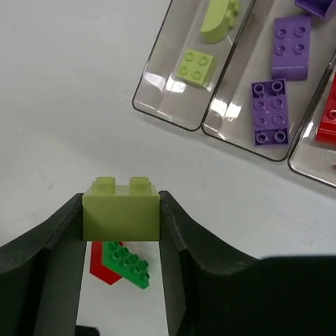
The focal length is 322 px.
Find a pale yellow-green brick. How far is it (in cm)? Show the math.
Location: (121, 208)
Opposite edges: (121, 185), (121, 241)
Size in the image = 241 - 185 = 56 px
Real size ≈ 2.5 cm
Distance from the camera = focal length × real size / size in the image = 322 × 2.5 / 56 = 14.4 cm
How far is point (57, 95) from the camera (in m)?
0.452
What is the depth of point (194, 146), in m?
0.358
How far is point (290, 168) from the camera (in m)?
0.313
